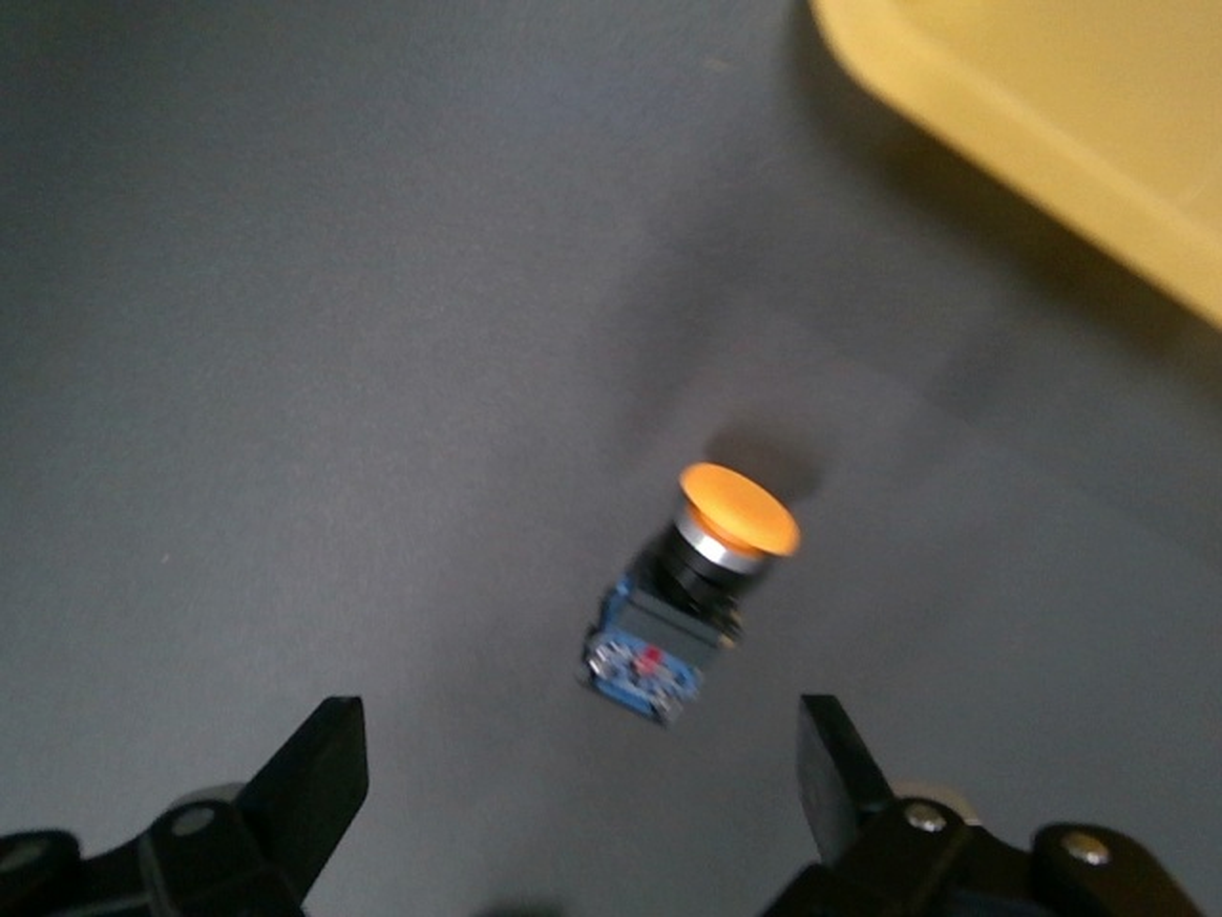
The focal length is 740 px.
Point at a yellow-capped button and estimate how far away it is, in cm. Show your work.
Position in the image: (736, 511)
Opposite edges: (681, 474), (794, 550)
Size in pixels = √((794 - 681)² + (550 - 474)²) = 136 px
Actual size ≈ 3.9 cm
Distance = focal length · actual size / size in pixels = 740 · 3.9 / 136 = 21.2 cm
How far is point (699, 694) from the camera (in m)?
0.259
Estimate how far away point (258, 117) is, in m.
0.210
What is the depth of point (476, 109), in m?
0.208
